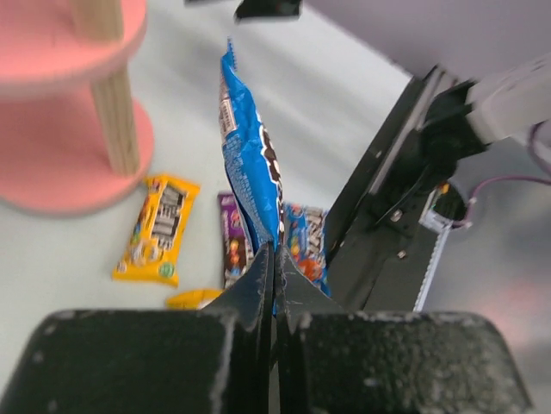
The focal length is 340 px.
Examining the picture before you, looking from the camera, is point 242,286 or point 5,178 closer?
point 242,286

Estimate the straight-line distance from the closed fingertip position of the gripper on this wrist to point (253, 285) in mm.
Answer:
54

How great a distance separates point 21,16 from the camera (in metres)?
0.221

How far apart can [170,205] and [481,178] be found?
514 millimetres

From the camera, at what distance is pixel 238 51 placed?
1.839ft

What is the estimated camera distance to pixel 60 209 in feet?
1.119

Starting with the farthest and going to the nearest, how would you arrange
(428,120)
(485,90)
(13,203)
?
(428,120), (485,90), (13,203)

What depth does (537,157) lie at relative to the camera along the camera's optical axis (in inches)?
25.59

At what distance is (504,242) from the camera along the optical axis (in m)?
0.520

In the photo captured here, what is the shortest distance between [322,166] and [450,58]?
0.386 metres

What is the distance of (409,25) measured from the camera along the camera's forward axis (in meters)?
0.641

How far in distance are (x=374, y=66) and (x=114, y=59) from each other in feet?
1.757

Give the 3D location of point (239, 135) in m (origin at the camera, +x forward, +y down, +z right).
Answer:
(0.156, -0.034, -0.018)

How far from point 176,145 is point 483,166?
52.2cm

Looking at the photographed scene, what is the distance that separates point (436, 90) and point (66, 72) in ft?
2.099

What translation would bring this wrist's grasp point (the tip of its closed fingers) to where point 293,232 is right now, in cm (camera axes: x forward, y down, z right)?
(24.8, 0.9, 1.9)

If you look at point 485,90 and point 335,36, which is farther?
point 335,36

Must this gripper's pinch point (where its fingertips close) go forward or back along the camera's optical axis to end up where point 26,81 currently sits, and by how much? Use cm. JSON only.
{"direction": "forward", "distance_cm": 5.4}

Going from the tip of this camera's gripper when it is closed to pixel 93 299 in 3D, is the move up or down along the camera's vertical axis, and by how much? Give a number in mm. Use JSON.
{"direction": "down", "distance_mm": 73}

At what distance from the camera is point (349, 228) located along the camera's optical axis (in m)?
0.454

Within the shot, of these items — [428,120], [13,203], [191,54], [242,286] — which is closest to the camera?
[242,286]

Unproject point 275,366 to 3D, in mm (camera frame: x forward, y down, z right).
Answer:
(73, 34, -1)

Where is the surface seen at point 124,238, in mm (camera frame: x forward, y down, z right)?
(373, 32, -172)

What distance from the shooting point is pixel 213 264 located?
387 mm

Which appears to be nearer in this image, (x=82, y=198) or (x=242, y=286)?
(x=242, y=286)

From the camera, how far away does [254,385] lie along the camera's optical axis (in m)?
0.057

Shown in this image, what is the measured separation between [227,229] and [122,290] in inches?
5.04
